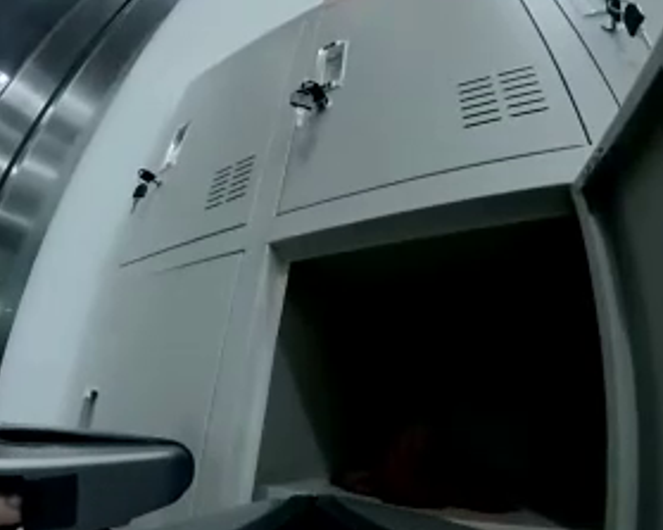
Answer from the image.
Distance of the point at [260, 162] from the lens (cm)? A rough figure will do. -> 39 cm.
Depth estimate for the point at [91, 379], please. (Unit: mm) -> 382 mm.
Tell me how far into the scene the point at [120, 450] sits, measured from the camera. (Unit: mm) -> 116 mm.
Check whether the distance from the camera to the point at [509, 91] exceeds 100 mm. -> Yes.
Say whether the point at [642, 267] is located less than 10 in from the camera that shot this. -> Yes.
